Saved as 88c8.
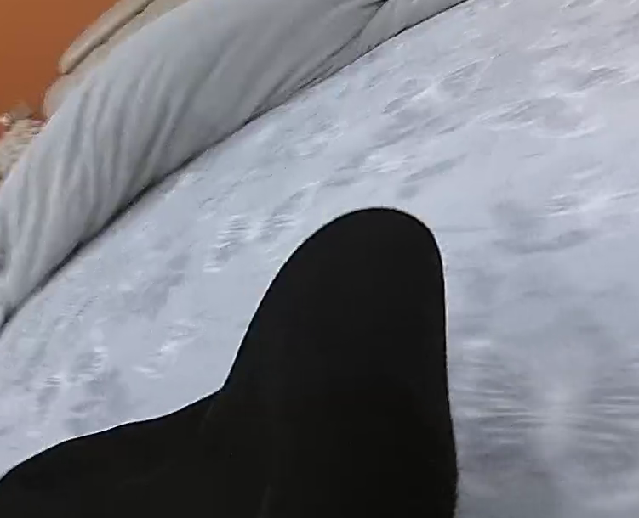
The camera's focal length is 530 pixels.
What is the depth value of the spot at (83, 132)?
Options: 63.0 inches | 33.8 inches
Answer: 33.8 inches
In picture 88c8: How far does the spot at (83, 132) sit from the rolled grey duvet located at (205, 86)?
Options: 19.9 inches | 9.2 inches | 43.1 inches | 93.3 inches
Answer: 9.2 inches
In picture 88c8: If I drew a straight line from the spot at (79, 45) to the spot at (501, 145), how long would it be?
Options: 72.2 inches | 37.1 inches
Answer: 72.2 inches
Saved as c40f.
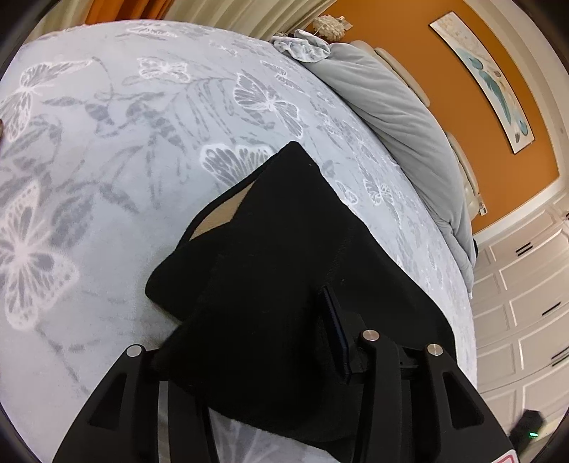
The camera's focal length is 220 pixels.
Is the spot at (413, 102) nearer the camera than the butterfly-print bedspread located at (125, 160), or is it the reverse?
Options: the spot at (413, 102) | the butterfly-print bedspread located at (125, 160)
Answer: the butterfly-print bedspread located at (125, 160)
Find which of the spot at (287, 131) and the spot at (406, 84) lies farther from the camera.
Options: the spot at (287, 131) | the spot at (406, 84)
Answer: the spot at (406, 84)
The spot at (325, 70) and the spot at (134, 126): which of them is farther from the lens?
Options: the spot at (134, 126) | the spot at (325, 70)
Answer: the spot at (325, 70)
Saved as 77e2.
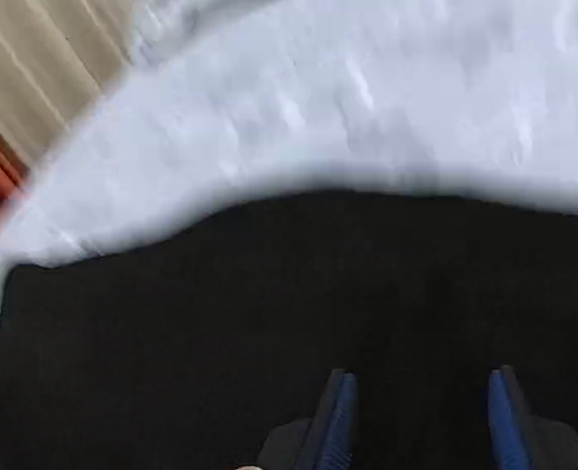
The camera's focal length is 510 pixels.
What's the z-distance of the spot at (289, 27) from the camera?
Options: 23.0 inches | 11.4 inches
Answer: 23.0 inches
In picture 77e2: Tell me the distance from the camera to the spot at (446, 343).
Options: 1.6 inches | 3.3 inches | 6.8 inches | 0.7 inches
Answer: 6.8 inches
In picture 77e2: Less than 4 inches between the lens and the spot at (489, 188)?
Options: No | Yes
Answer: No
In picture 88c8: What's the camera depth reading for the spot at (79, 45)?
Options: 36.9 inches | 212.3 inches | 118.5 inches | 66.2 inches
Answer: 66.2 inches
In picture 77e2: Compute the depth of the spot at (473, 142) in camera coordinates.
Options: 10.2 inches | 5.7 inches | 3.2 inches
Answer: 10.2 inches
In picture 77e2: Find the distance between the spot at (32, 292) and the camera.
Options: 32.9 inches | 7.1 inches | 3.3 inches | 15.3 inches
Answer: 15.3 inches
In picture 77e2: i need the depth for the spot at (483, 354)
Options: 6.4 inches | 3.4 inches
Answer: 6.4 inches
